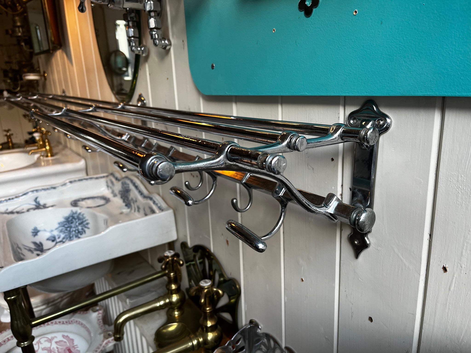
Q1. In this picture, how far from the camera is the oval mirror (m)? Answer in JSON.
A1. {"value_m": 1.68}

